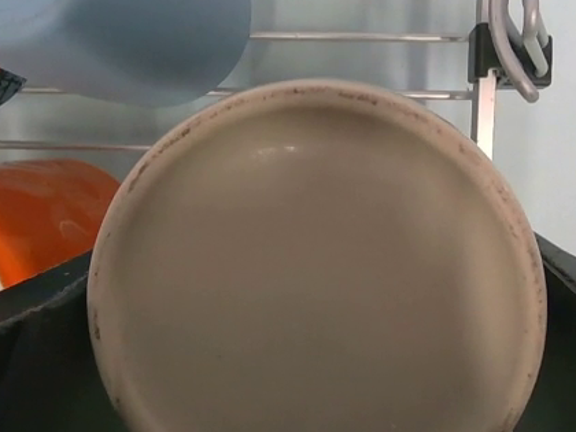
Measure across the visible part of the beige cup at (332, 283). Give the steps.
Actual size ~ 7.4 cm
Edge pixels: (89, 283), (543, 283)
Size in the image = 543 - 89 = 454 px
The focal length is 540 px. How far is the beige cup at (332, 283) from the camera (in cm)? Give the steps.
Depth = focal length * actual size / size in the image = 540 * 7.4 / 454 = 8.8 cm
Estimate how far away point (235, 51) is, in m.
0.209
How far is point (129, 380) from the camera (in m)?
0.088
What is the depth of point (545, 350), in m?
0.100
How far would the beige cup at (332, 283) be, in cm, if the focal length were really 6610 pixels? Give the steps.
Depth = focal length * actual size / size in the image = 6610 * 7.4 / 454 = 107.7 cm
